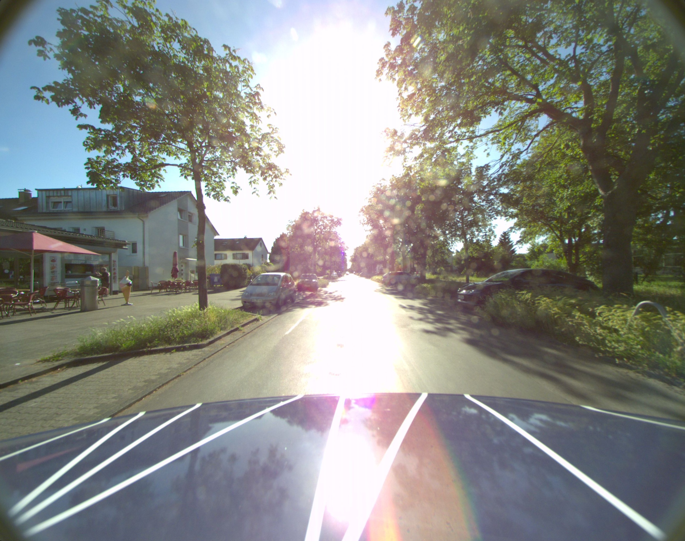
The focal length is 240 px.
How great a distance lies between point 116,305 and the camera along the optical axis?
455 inches

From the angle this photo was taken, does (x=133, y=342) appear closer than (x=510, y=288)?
Yes

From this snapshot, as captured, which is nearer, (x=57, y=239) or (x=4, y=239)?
(x=4, y=239)

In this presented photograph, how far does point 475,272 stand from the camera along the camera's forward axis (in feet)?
102

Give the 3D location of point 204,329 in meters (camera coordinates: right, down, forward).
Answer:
(-3.53, 1.43, 6.09)

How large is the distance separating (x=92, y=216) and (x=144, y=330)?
21.8 meters

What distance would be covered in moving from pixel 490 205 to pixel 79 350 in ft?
63.3

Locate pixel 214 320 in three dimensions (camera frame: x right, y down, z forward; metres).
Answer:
(-3.81, 1.38, 7.10)

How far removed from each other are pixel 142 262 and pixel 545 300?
86.3 feet

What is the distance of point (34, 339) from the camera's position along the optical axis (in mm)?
5957

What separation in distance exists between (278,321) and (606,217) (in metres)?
10.3

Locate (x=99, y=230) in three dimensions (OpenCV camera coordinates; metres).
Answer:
(-21.72, -3.80, 21.38)

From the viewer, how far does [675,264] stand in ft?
40.3

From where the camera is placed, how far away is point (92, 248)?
13524 mm

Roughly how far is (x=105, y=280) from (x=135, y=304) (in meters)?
4.19

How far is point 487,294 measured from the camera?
341 inches

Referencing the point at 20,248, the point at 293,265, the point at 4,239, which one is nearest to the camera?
the point at 20,248

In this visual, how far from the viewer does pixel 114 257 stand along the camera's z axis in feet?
49.7

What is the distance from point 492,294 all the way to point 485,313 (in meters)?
1.10

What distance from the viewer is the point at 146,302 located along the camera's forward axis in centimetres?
1249

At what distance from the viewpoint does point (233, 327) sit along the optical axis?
697 cm

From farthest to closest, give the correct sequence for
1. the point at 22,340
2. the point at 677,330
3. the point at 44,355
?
1. the point at 22,340
2. the point at 44,355
3. the point at 677,330

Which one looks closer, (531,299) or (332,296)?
(531,299)
